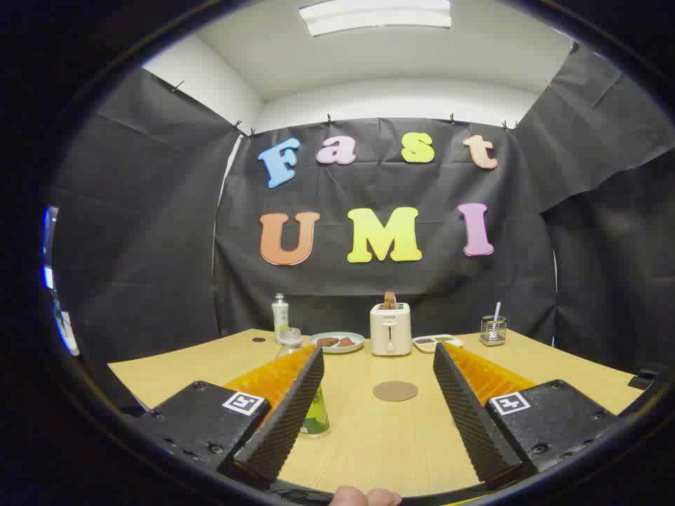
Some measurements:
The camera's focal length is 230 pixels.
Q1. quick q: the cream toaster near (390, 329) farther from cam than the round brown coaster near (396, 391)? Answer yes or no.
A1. Yes

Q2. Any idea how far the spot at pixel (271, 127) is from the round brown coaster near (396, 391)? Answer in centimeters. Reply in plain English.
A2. They're about 176.7 centimetres apart.

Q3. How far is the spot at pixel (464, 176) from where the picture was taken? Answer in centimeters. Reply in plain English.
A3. Its depth is about 96.6 centimetres.

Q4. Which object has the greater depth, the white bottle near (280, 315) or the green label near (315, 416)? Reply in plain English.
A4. Farther: the white bottle

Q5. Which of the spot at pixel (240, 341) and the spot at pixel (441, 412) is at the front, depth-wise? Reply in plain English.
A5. the spot at pixel (441, 412)

